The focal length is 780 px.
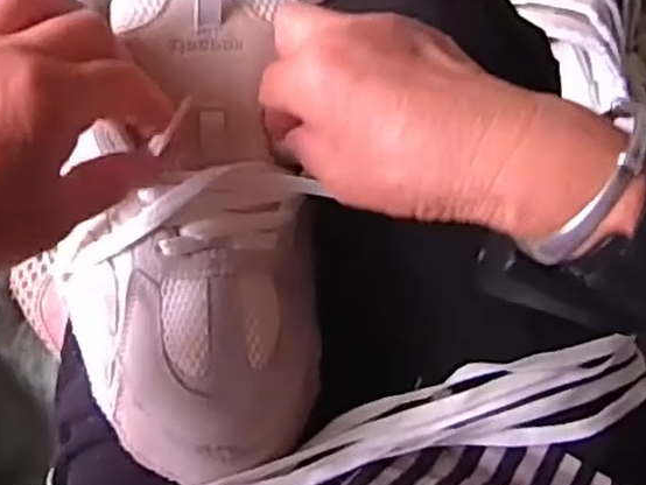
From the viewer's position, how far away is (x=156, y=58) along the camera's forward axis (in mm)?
332

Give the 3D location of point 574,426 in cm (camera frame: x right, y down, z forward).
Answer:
(12.1, 8.9, 37.7)

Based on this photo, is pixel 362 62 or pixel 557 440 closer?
pixel 362 62

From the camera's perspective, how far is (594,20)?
24.72 inches

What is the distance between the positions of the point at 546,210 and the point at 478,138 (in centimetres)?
3.3

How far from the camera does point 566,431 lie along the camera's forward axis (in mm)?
376

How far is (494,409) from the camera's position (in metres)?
0.37

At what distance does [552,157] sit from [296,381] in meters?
0.18

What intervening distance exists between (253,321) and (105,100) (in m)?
0.12

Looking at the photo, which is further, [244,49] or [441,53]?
[244,49]

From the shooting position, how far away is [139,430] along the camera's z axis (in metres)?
0.37

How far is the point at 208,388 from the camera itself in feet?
1.11

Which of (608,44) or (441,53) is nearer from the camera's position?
(441,53)

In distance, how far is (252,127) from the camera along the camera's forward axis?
34.4cm

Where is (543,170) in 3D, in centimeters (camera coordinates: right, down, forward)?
(7.3, -2.4, 25.5)

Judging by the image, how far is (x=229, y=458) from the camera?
1.201ft

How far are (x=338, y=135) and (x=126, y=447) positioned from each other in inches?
7.43

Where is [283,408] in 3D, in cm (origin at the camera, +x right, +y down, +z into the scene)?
(-1.8, 7.8, 37.2)

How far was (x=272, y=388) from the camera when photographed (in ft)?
1.17

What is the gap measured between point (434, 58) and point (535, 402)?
185mm

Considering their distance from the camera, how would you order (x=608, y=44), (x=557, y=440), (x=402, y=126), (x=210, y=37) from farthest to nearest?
(x=608, y=44) → (x=557, y=440) → (x=210, y=37) → (x=402, y=126)

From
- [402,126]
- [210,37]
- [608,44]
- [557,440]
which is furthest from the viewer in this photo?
[608,44]

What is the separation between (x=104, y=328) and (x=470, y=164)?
0.649 ft
